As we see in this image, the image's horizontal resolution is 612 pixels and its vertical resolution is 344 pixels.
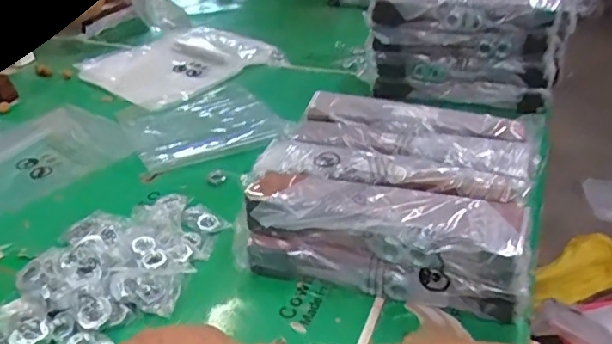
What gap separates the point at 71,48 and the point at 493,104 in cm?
92.5

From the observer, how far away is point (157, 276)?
2.043ft

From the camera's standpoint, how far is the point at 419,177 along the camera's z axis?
63.7 centimetres

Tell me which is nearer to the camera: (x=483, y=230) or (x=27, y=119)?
(x=483, y=230)

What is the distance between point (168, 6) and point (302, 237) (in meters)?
0.888

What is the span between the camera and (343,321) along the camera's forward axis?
0.595 meters

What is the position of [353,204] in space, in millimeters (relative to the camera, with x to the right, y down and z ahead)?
(52, 35, 610)

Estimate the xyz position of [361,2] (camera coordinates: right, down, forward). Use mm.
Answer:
(133, -408, 1345)

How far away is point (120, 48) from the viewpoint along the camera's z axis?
4.056 feet

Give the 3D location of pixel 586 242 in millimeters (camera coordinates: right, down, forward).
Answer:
(527, 131, 1051)

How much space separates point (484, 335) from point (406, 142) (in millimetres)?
248

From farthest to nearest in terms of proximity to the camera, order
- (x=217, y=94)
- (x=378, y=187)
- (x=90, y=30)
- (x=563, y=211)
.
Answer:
(x=563, y=211)
(x=90, y=30)
(x=217, y=94)
(x=378, y=187)

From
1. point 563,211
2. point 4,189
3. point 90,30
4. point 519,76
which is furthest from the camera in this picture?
point 563,211

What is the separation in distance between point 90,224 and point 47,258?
72mm

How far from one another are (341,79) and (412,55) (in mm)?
184

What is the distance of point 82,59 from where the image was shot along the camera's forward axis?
3.893 feet

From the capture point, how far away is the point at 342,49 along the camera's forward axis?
118.4cm

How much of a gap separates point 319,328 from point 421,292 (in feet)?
0.382

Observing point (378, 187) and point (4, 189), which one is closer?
point (378, 187)

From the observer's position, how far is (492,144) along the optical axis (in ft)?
2.282

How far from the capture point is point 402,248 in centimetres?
58.3

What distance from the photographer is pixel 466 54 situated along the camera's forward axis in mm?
932

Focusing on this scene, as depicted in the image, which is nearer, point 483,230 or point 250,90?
point 483,230
